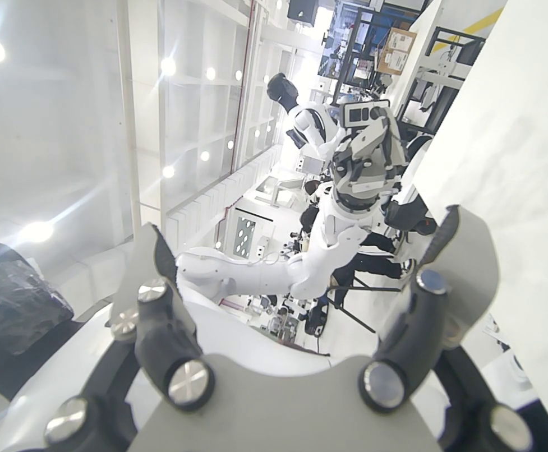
<question>Of the two, the point at <248, 177> and the point at <487, 128>, which one is farther back?
Options: the point at <248, 177> | the point at <487, 128></question>
<answer>the point at <248, 177></answer>
<question>Is the point at <143, 6> in front of the point at <10, 45>, as seen from the camera?
Options: Yes | No</question>
<answer>No</answer>
<question>The point at <235, 92> vs the point at <78, 70>, which is nearer the lens?
Options: the point at <78, 70> | the point at <235, 92></question>
<answer>the point at <78, 70></answer>
<question>If you stretched a string from the point at <31, 5> straight to the point at <235, 92>, how long would it be?
Options: 1.86 metres | 3.42 metres</question>
<answer>3.42 metres</answer>
<question>How far is the point at <31, 5> from where the picture was taken?
Options: 5.00 metres | 3.08 metres</question>
<answer>3.08 metres</answer>
<question>So how far is the point at <78, 70> from the point at <487, 128>?
Options: 5.06 metres | 40.10 metres | 20.11 metres | 10.09 metres</question>
<answer>5.06 metres</answer>
